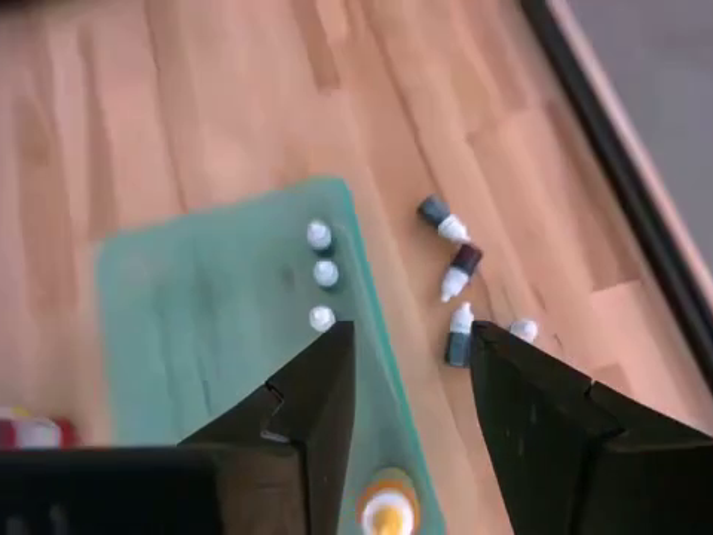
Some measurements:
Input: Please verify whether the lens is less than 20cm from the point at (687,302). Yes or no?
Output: No.
